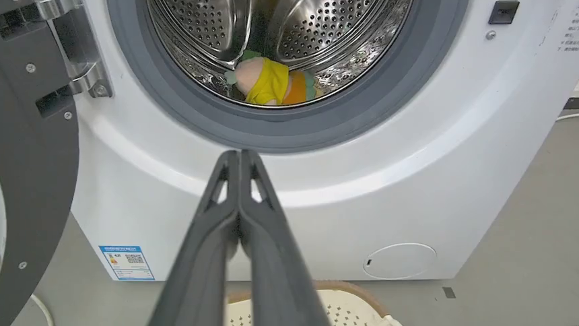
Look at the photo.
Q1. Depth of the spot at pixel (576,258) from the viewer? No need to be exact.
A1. 27 in

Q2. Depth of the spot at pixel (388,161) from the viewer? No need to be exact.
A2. 17 in

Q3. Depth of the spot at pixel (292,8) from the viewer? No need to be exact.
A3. 26 in

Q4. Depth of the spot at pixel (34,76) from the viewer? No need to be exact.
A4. 10 in

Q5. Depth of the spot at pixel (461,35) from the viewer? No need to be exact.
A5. 13 in

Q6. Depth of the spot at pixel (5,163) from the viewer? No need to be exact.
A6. 10 in

